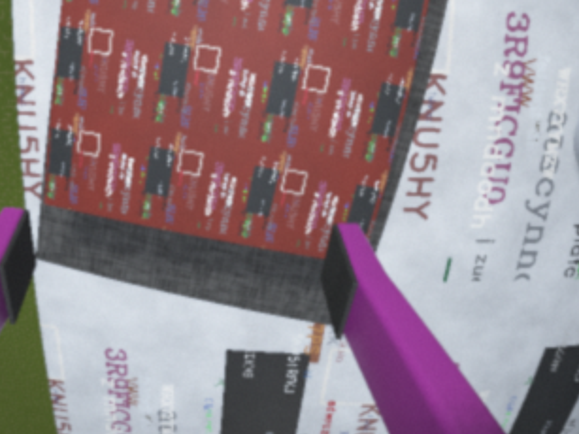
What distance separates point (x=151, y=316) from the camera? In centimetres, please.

Around 53.3 cm.

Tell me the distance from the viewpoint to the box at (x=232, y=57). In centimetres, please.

Around 36.1 cm.

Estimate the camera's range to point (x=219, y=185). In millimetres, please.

Around 399 mm.

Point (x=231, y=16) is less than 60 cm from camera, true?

Yes.

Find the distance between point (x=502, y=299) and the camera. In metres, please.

Around 0.546 m.

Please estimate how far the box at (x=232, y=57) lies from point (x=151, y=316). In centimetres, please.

Around 28.8 cm.

